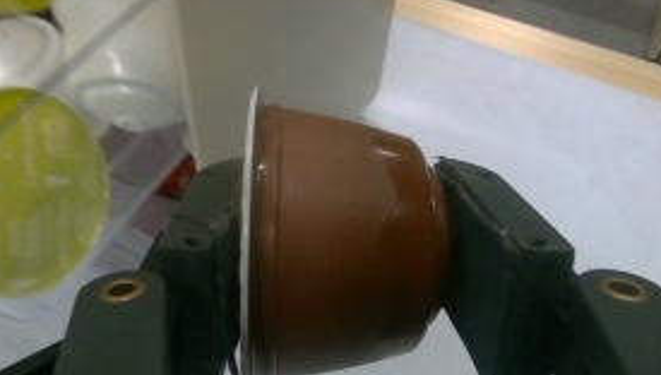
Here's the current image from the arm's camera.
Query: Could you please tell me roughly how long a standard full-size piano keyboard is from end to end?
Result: About 1.2 metres
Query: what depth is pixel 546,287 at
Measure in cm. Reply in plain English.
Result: The depth is 7.3 cm.
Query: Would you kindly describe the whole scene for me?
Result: A dark gripper is holding a brown capsule with a pale rim, seen close up. To the left are white and yellow-green capsules behind or inside something clear, and a plain off-white object stands behind the gripper. The surface in the background is pale, with a light wooden edge near the top right.
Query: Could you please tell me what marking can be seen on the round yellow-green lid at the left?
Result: Faint, pale lettering
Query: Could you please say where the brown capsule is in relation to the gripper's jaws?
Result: The brown capsule is held between the two dark jaws of the gripper.
